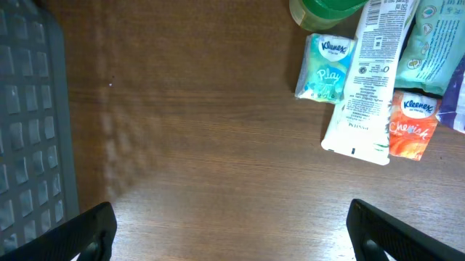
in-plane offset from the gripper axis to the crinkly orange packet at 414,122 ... 201 millimetres right, 33 millimetres down
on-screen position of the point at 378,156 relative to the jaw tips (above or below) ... above
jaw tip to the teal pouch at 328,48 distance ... 233 millimetres
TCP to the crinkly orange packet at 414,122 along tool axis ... 166 millimetres
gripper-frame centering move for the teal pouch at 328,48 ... 106 millimetres right, 40 millimetres up
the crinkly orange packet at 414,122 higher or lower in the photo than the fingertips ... higher
